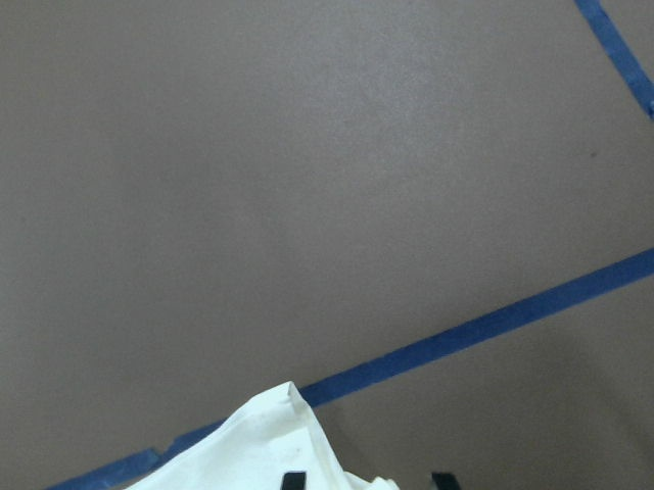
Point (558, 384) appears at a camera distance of 19.3 centimeters.
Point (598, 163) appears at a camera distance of 20.9 centimeters.
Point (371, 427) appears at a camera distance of 20.1 centimeters.
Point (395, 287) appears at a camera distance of 21.2 centimeters.
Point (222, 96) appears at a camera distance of 24.8 centimeters.
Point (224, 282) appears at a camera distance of 22.5 centimeters.
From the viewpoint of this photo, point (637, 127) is 21.0 centimeters away.
